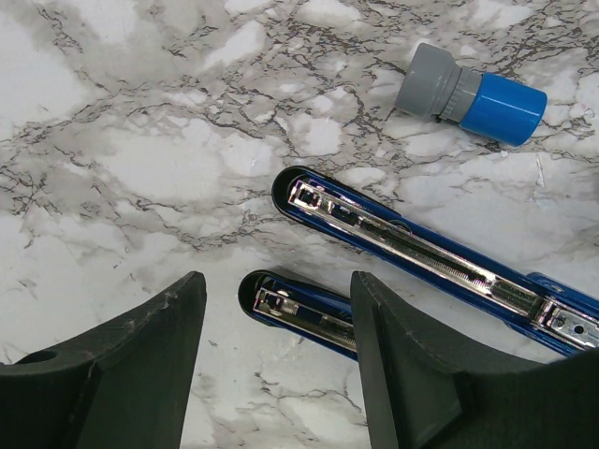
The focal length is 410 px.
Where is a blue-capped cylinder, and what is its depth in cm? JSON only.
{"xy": [484, 102], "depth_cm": 18.5}
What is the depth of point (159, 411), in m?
0.10
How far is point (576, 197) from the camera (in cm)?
20.4
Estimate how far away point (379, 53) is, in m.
0.22
